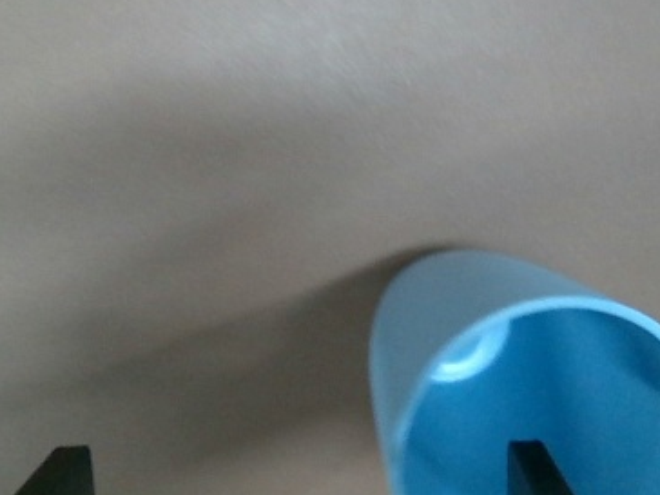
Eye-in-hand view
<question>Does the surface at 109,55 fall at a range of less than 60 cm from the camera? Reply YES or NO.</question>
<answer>YES</answer>
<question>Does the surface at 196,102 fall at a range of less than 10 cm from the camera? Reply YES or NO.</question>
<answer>NO</answer>
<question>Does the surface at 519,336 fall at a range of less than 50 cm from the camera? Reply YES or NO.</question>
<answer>YES</answer>
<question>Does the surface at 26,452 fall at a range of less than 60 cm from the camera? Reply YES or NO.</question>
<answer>YES</answer>
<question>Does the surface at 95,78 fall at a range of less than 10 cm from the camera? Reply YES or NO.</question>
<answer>NO</answer>
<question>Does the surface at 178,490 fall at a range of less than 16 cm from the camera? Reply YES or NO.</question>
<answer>NO</answer>
